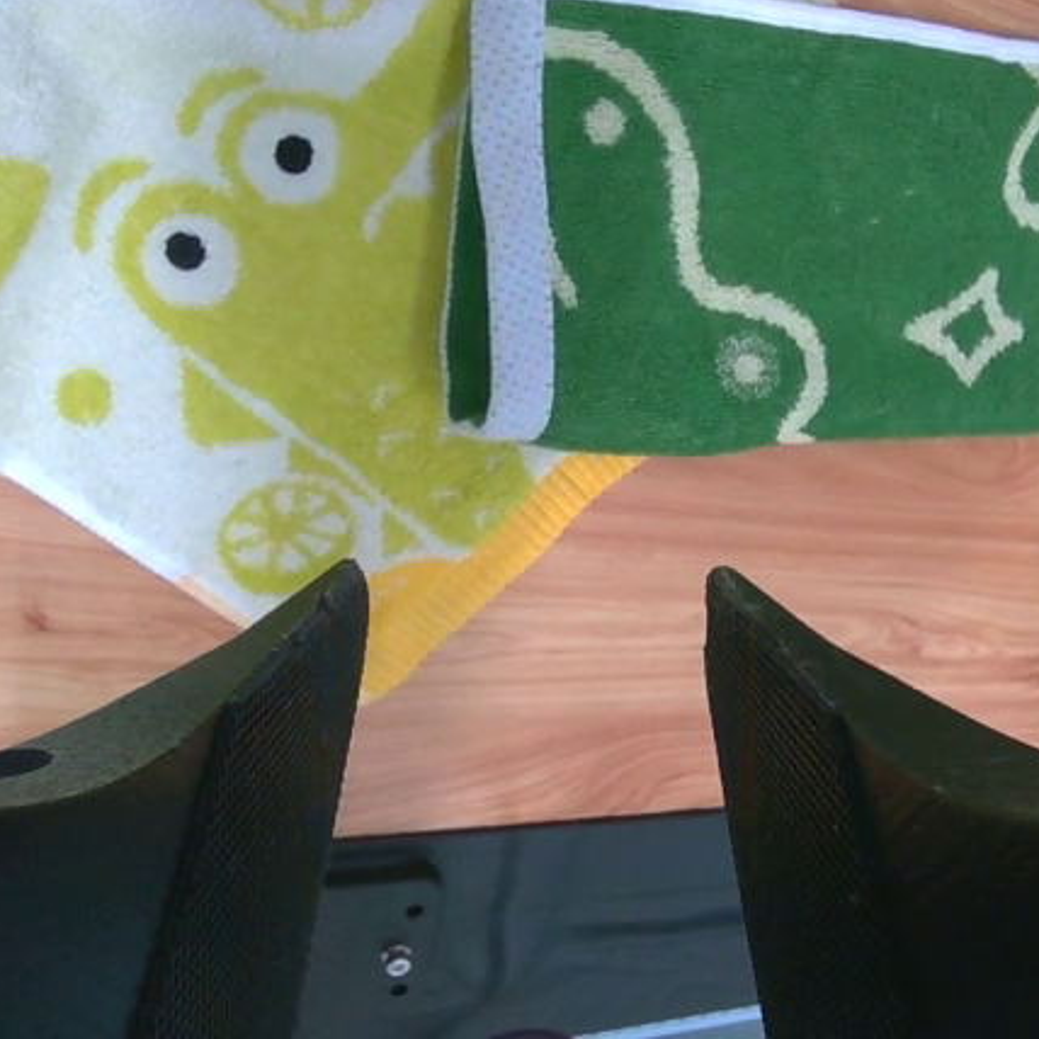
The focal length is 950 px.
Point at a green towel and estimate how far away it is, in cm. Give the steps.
Position in the image: (753, 224)
Edge pixels: (867, 435), (902, 21)
Size in pixels = √((902 - 867)² + (435 - 21)²) = 415 px
Physical size ≈ 11.7 cm
Depth = focal length · physical size / size in pixels = 950 · 11.7 / 415 = 26.8 cm
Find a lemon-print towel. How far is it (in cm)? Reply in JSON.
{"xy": [105, 134], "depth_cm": 21.3}
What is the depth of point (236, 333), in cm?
24.0
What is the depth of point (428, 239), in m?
0.244
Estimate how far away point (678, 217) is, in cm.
24.9
